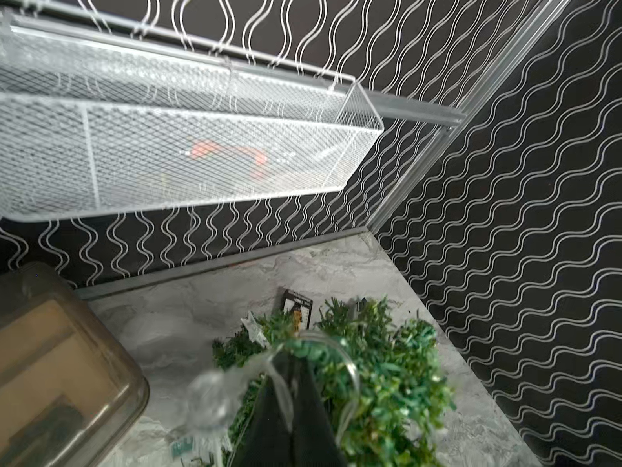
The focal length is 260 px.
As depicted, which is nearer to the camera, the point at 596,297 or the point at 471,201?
the point at 596,297

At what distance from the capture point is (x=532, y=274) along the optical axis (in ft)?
2.091

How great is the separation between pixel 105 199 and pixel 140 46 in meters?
0.142

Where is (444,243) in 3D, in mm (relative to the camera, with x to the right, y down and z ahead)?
(383, 26, 791)

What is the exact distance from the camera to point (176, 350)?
0.451 m

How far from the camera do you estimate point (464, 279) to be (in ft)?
2.487

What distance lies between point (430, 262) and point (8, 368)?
874 millimetres

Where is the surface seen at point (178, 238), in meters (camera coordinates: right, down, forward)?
(-0.264, 0.010, 0.506)

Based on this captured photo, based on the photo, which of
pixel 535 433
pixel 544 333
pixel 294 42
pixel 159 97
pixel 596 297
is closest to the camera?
pixel 159 97

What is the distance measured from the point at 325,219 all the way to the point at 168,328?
1.539ft

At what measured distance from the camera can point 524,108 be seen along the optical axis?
60.9 centimetres

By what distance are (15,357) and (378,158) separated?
68.3 centimetres

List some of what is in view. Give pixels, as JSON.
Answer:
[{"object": "thin silvery-white string lights", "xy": [351, 367]}]

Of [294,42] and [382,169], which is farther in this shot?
[382,169]

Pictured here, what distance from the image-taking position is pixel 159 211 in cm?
43.5

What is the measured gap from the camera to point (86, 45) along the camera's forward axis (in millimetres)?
197

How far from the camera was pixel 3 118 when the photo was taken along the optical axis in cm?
14.1

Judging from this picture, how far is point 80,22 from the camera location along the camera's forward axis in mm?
220
